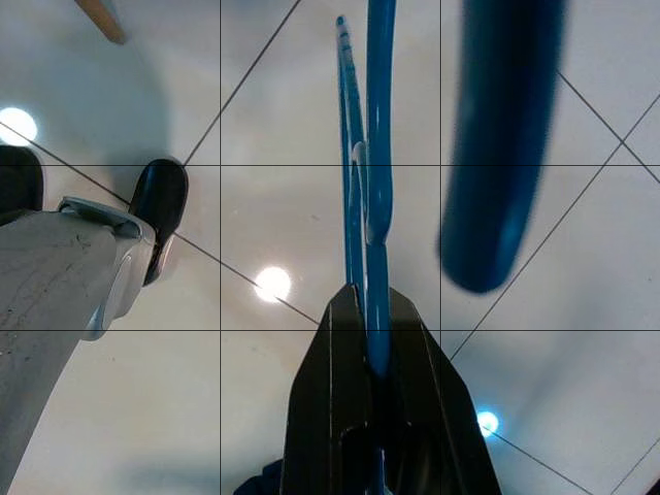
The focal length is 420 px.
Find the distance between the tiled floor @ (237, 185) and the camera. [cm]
It's roughly 62.0cm from the lens.
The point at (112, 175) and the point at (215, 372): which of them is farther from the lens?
The point at (215, 372), by depth.
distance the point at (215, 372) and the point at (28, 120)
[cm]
Somewhere around 44.9cm.
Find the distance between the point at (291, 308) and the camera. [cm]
Looks like 66.6cm.
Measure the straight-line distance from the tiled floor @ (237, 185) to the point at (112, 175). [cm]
I get 17.2cm.
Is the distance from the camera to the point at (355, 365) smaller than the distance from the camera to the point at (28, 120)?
Yep
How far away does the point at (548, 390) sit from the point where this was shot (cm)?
I'd estimate 83.5cm.
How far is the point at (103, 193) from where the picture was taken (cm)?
58.6cm or so.
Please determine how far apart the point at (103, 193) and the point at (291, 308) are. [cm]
approx 32.2cm
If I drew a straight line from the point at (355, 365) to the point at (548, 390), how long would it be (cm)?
Looks like 91.8cm.
